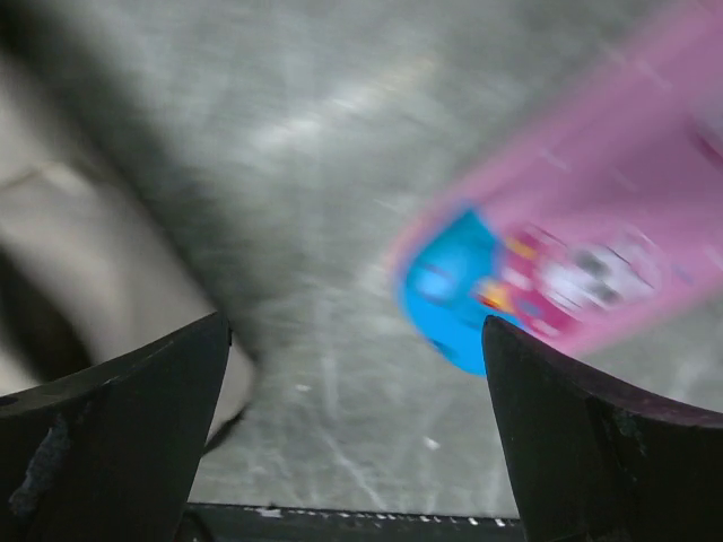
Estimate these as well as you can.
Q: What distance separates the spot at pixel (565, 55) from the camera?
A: 19.6 cm.
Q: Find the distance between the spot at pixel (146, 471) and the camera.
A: 9.5 cm.
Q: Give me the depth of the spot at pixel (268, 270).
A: 31.3 cm.
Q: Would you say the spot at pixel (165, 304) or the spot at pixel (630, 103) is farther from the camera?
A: The spot at pixel (165, 304).
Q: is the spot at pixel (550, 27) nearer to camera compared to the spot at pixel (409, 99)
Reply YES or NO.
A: YES.
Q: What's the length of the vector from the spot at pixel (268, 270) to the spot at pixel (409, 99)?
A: 15.3 cm.
